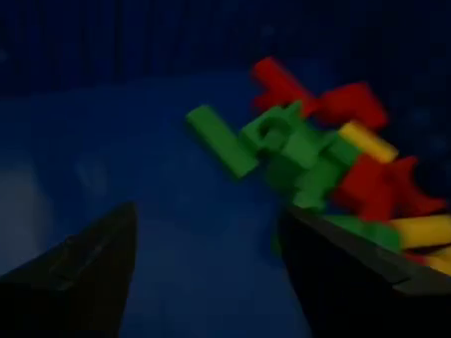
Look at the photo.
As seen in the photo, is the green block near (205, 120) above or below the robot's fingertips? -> above
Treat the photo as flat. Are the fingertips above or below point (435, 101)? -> below
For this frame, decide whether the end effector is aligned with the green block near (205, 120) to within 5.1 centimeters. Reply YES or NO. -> YES
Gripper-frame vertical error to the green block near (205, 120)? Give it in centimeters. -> down by 2.7 centimeters
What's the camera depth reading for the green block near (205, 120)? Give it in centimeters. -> 34.5 centimeters
